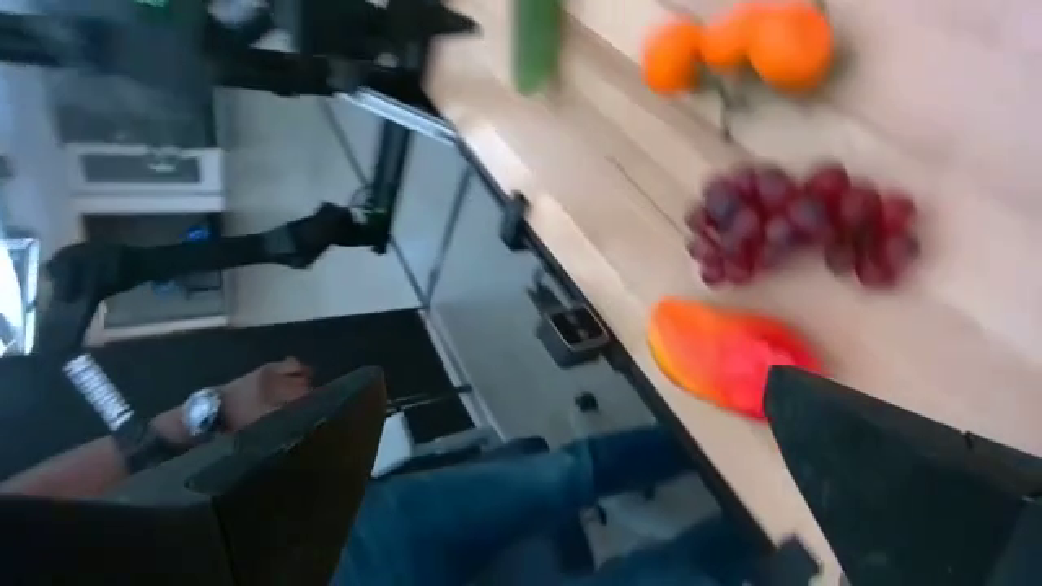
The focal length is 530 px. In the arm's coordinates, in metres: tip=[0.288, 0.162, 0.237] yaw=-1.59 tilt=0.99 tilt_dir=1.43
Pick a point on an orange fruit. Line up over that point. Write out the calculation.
Orange fruit: at (671, 46)
Going straight down, the gripper lands at: (992, 264)
Offset right in the picture: about -0.160 m
Offset up in the picture: about 0.112 m
Picture right, in the arm's axes = (cos(yaw), sin(yaw)) = (cos(-1.59), sin(-1.59)) = (-0.019, -1.000)
Picture up, in the arm's axes = (-sin(yaw), cos(yaw)) = (1.000, -0.019)
Move = offset right * picture right + offset up * picture up = -0.160 * (-0.019, -1.000) + 0.112 * (1.000, -0.019) = (0.115, 0.158) m
Target = tip + move = (0.288, 0.162) + (0.115, 0.158) = (0.403, 0.320) m
Distance to move = sqrt(0.115^2 + 0.158^2) = 0.195 m
Lined up before the move (within 0.02 m)? 0.195 >= 0.02, so no
